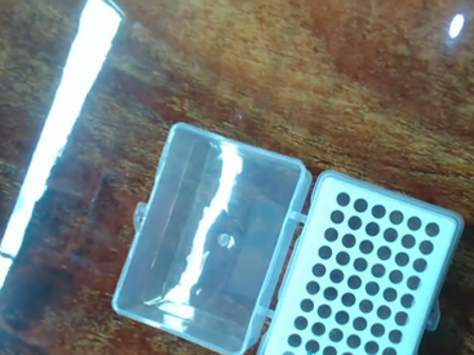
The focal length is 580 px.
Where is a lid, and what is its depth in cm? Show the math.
Pixel: (217, 225)
Endpoints: (179, 335), (243, 145)
Size in pixels = sqrt((243 - 179)**2 + (335 - 145)**2) = 200 px
Actual size ~ 12.7 cm
Distance = focal length * actual size / size in pixels = 580 * 12.7 / 200 = 36.8 cm
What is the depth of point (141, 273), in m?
0.373
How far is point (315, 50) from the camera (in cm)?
38.3
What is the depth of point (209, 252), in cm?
38.2
